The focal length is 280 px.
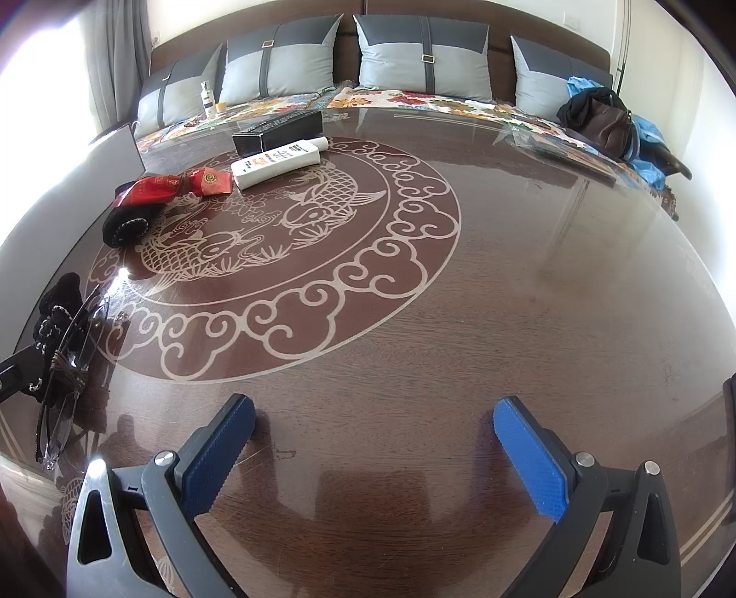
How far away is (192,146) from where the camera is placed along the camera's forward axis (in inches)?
14.10

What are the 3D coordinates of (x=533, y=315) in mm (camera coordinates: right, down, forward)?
(92, 0, 143)

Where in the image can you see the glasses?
[68,363]

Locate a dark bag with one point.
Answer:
[598, 117]

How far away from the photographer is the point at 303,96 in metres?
0.83

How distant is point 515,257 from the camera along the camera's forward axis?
0.560ft

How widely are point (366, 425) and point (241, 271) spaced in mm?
119

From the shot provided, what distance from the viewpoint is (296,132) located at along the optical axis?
27.7 cm

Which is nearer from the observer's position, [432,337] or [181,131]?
[432,337]

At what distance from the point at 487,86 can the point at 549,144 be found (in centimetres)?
87.2

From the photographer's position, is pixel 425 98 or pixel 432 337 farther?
pixel 425 98

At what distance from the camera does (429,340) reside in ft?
0.44

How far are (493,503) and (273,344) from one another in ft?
0.40

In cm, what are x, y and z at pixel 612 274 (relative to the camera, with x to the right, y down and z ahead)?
(19.4, -3.3, 16.6)

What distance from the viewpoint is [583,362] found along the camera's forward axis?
12.4 centimetres

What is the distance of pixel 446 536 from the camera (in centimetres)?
8.2

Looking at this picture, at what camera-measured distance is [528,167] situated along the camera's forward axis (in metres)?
0.27

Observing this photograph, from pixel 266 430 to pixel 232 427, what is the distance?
21 mm

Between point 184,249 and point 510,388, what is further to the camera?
point 184,249
